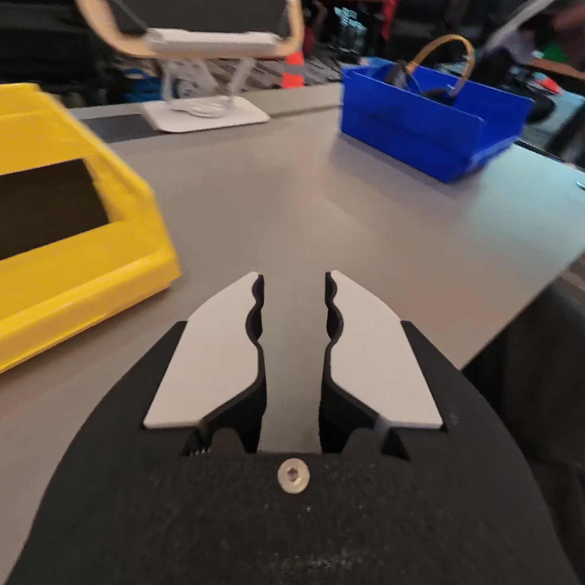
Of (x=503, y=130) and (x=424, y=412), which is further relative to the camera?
(x=503, y=130)

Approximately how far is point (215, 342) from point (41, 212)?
298 millimetres

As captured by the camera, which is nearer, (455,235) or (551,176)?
(455,235)

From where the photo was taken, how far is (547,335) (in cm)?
33.5

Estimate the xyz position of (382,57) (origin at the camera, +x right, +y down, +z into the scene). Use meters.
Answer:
(0.880, -2.320, 2.591)

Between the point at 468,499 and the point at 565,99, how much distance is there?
18.219 ft

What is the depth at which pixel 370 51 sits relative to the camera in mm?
2711

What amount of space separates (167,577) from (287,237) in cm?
31.1

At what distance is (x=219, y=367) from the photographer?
0.076 meters

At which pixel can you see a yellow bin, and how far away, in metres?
[70, 252], 0.278 metres

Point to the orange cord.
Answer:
(471,59)

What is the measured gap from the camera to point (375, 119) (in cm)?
49.6

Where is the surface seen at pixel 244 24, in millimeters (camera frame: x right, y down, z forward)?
(-79, -432, 427)

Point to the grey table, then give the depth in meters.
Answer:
(289, 201), 0.379 meters

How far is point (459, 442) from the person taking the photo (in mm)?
57

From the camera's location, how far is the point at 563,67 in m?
1.165

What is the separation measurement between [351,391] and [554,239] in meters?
0.483

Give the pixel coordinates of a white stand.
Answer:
(205, 114)

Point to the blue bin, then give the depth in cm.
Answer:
[424,124], 43.0 cm

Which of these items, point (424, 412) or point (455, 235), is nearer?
point (424, 412)

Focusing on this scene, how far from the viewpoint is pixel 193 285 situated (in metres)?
0.269

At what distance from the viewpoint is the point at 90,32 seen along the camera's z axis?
1.205m
